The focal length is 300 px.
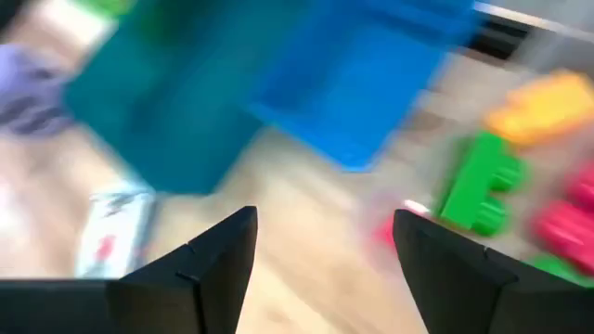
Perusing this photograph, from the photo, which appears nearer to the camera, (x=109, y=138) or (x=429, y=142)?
(x=429, y=142)

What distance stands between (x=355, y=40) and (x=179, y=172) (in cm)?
21.5

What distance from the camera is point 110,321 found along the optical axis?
3.6 centimetres

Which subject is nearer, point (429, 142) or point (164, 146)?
point (429, 142)

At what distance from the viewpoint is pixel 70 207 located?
342 mm

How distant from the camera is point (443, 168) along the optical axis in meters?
0.230

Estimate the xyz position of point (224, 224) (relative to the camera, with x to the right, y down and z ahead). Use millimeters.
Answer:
(-22, 17, 89)

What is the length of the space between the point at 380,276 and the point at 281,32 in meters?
0.253

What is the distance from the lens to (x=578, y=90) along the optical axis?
18.3cm

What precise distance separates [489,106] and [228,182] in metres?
0.229

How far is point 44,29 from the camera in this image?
0.469 m

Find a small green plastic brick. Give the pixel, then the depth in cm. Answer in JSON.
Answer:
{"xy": [478, 184], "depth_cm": 18.7}

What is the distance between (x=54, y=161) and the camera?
1.224ft

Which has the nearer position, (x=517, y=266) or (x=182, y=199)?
(x=517, y=266)

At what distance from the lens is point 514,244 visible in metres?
0.196

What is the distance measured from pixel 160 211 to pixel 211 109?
11.6 centimetres

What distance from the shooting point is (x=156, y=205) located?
304 mm

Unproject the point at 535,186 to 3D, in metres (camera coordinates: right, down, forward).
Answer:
(0.160, 0.012, 0.201)
